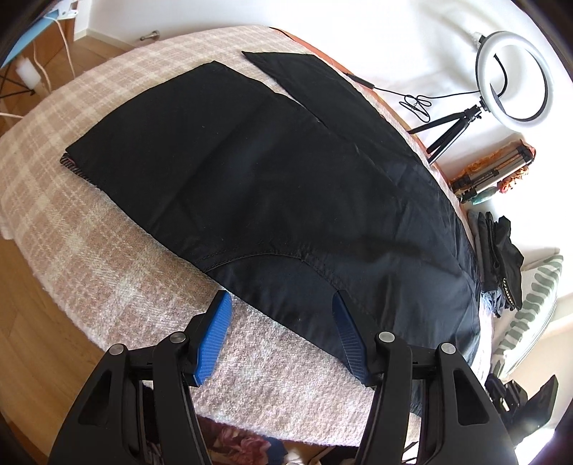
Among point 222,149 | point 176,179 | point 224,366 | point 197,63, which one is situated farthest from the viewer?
point 197,63

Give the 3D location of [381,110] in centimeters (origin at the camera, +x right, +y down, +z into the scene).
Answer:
(20.5, -26.3, 36.7)

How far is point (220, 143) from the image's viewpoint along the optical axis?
15.2 cm

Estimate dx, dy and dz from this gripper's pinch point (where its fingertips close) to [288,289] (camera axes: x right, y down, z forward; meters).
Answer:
(0.004, -0.002, 0.006)

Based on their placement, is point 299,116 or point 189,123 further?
point 299,116

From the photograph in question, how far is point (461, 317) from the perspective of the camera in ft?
0.773

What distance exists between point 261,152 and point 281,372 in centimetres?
16.1

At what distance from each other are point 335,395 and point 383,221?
166mm

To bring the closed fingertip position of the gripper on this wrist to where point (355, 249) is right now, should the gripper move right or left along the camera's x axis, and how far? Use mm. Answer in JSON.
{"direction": "right", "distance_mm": 60}

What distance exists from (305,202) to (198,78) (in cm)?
17.2

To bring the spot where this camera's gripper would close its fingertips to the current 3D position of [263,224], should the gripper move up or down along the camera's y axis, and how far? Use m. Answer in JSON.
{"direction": "up", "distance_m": 0.044}

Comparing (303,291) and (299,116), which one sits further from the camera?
(299,116)

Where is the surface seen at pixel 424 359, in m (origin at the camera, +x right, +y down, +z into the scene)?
(0.053, 0.046, 0.061)

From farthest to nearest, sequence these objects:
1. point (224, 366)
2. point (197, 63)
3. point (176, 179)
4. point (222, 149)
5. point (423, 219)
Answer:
point (423, 219), point (197, 63), point (222, 149), point (176, 179), point (224, 366)

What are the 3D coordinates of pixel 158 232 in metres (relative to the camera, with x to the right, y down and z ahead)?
(-0.072, -0.003, 0.114)

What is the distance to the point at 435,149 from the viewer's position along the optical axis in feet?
1.449

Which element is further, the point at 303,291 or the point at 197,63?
the point at 197,63

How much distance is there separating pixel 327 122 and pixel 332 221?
0.136m

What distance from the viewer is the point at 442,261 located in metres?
0.231

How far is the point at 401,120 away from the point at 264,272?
0.557 meters

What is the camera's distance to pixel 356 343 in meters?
0.076

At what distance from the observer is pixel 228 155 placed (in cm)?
15.2

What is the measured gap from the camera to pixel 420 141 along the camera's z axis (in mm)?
469

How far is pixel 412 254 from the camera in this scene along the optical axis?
0.209 meters

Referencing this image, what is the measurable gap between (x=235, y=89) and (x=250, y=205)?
13.8 centimetres

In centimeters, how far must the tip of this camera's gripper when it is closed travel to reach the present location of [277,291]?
0.4

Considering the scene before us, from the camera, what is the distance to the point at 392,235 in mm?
205
